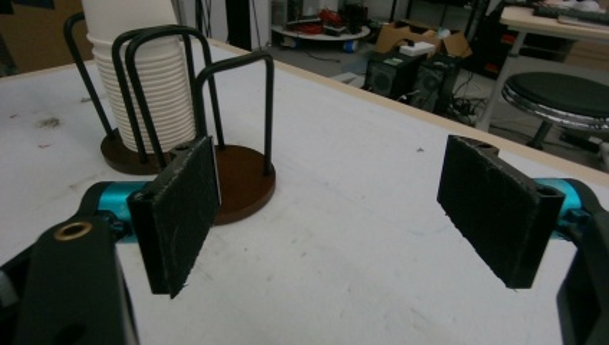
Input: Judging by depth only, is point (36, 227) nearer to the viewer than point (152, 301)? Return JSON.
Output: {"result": false}
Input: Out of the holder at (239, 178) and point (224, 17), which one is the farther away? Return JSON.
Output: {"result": "point (224, 17)"}
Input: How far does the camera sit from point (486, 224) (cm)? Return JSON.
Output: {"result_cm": 8.6}
